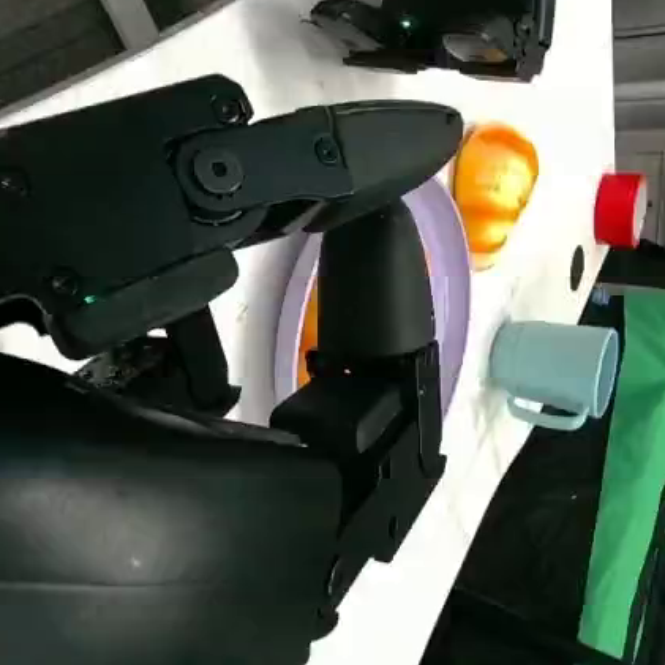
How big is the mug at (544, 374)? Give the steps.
Actual size ≈ 10.8 cm
Endpoints: (490, 370), (613, 381)
Apparent size = √((613 - 490)² + (381 - 370)²) = 123 px
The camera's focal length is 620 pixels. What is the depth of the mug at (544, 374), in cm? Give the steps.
Distance from the camera = focal length · actual size / apparent size = 620 · 10.8 / 123 = 54.4 cm
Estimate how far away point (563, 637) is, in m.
0.795
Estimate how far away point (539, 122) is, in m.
0.571
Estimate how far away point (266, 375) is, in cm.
30.1
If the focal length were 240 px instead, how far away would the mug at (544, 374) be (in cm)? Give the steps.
Distance from the camera = focal length · actual size / apparent size = 240 · 10.8 / 123 = 21.1 cm
